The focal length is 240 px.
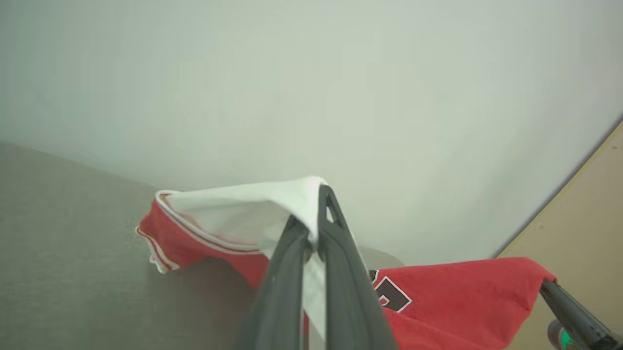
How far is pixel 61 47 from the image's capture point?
16.44 inches

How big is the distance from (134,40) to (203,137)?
225 millimetres

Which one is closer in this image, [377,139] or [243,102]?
[243,102]

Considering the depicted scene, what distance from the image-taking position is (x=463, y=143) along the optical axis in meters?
0.79

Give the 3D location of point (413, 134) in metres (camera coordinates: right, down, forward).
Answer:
(0.309, -0.101, 0.712)

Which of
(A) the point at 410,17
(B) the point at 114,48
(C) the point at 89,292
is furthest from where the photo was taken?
(A) the point at 410,17

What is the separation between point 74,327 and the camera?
0.19 metres

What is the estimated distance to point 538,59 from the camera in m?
0.72

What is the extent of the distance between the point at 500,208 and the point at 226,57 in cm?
120.9

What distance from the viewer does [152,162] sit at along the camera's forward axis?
1.819ft

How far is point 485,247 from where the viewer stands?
112.2 centimetres

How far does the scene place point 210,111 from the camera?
53.7 centimetres

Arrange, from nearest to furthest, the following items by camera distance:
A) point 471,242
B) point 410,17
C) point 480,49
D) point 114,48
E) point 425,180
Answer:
point 114,48, point 410,17, point 480,49, point 425,180, point 471,242

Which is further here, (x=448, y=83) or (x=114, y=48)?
(x=448, y=83)

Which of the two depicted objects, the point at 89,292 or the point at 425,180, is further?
the point at 425,180

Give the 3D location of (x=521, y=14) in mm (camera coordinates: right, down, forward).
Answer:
(594, -434, 636)

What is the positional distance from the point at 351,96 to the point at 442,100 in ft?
0.96

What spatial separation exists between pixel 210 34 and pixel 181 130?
0.22 metres

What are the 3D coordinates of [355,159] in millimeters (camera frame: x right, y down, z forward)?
(131, -24, 697)

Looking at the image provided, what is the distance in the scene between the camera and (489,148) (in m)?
0.83

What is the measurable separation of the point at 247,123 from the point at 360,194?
41.2cm

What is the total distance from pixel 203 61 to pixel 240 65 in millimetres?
74

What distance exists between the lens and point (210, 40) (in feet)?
1.56
